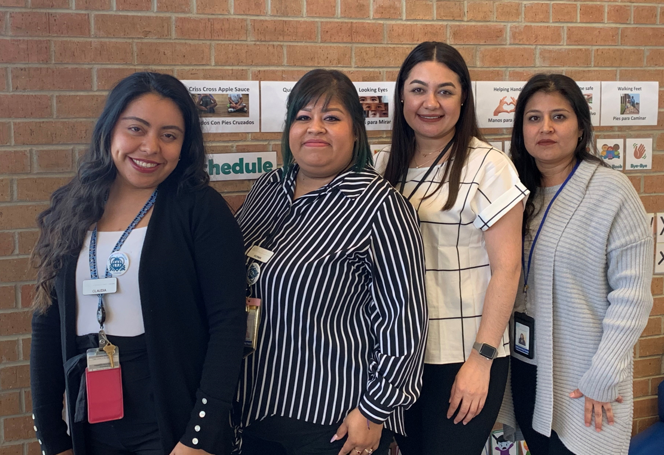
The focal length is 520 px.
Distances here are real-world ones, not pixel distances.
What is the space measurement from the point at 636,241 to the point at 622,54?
148cm

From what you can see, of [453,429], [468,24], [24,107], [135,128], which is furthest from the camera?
[468,24]

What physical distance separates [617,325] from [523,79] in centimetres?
140

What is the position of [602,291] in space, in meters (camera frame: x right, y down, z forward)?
(0.89, 0.21, 1.69)

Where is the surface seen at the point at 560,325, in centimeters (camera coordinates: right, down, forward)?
(77, 33, 173)

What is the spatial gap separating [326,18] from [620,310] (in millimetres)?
1642

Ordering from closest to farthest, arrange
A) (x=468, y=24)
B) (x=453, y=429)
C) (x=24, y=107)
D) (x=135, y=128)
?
1. (x=135, y=128)
2. (x=453, y=429)
3. (x=24, y=107)
4. (x=468, y=24)

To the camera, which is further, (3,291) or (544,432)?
(3,291)

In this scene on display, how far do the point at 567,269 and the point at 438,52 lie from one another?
32.9 inches

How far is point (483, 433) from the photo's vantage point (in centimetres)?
165

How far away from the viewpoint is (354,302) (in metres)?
1.50

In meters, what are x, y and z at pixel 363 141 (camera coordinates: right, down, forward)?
(0.09, -0.26, 1.57)

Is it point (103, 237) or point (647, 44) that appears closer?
point (103, 237)

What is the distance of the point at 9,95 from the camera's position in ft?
6.55

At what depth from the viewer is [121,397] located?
1357 mm

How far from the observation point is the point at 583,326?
1690 mm

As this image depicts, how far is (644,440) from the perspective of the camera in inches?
101

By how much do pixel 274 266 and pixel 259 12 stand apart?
4.16ft

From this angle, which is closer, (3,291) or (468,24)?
(3,291)

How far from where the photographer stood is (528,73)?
257 centimetres

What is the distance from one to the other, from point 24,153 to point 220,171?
76cm

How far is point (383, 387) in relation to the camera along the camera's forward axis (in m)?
1.43

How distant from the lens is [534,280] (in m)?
1.77
